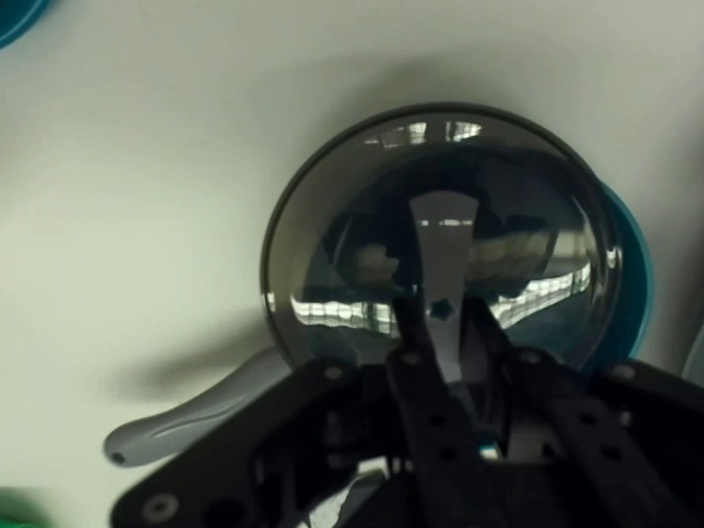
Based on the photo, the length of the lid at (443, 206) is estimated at 10.9 cm.
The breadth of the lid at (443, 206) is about 7.4 cm.
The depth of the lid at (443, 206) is 16.9 cm.
